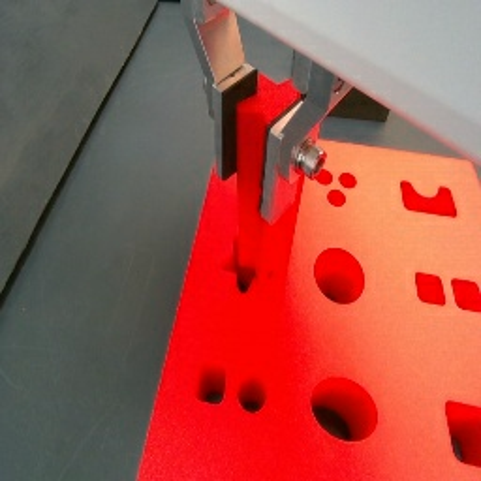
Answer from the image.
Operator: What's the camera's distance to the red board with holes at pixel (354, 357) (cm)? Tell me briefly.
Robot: Estimated at 18.1 cm.
